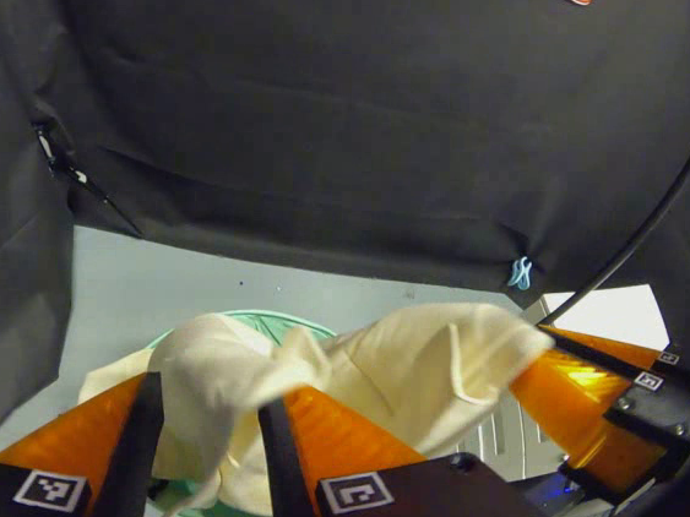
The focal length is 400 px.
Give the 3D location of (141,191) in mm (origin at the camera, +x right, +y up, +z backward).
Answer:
(-582, 214, -1001)

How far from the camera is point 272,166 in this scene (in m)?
0.94

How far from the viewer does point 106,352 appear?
3.043ft

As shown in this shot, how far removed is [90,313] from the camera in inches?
37.75

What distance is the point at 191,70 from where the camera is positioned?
27.08 inches

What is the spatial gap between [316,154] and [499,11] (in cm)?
60.0

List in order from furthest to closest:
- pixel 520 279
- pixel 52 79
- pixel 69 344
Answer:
pixel 520 279 → pixel 69 344 → pixel 52 79

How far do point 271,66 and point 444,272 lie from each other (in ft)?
3.49

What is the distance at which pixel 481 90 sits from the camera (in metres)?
0.82

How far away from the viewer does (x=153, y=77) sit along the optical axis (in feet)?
2.27

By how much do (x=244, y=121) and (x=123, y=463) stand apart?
0.87 metres

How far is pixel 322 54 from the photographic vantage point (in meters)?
0.69

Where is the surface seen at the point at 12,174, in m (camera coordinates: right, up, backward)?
(-0.751, 0.204, -0.640)

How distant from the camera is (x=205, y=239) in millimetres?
1170

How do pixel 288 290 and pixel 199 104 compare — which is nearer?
pixel 199 104

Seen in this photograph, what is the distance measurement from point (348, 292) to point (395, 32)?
3.030ft

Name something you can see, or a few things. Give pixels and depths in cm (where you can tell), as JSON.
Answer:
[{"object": "garment", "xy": [411, 366]}, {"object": "green hamper", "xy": [288, 320]}, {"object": "grey floor", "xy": [141, 299], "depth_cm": 104.7}]
